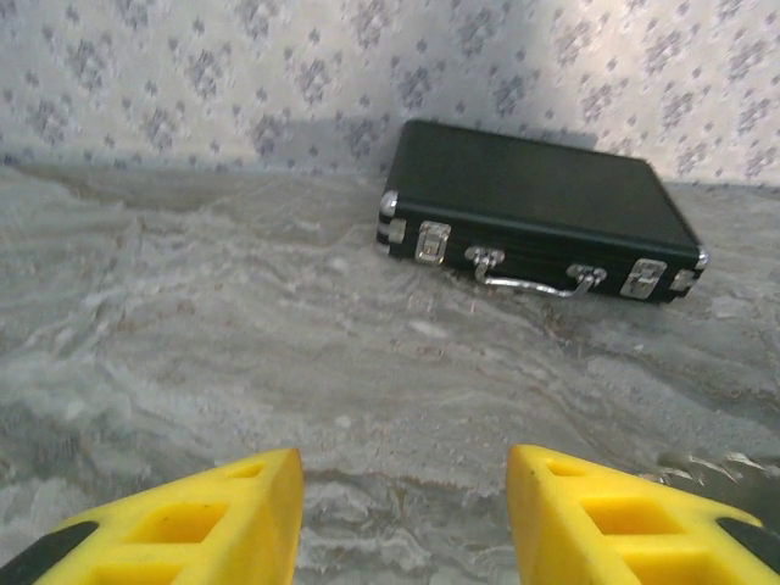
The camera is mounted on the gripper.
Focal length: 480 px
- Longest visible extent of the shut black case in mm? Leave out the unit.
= 289
